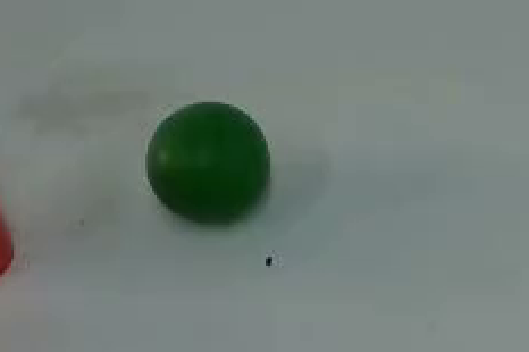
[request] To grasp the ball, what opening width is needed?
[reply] 4.3 centimeters.
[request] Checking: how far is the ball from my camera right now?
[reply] 48.3 centimeters.
